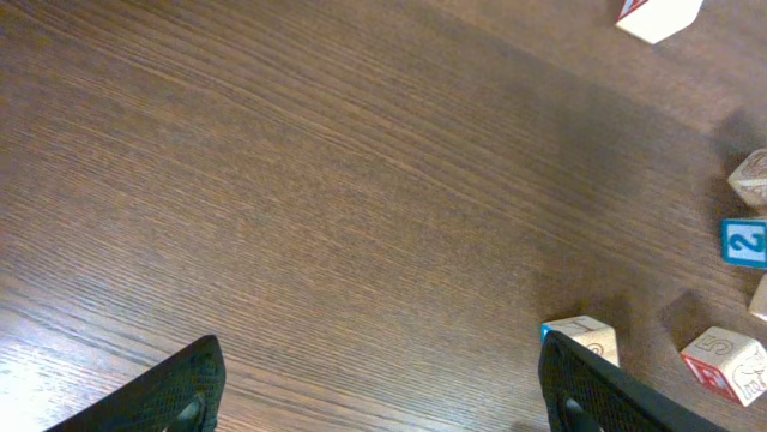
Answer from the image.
**Question:** Is the direct distance between the pale pineapple-marked cube near (x=747, y=179) and the gripper's fingertips at most 0.13 metres? Write 1 for yes and 0 for no.
**Answer:** 0

**Question:** Please indicate whether the gripper jaws are to the right or left of the blue-faced wooden cube near (x=744, y=232) in the image.
**Answer:** left

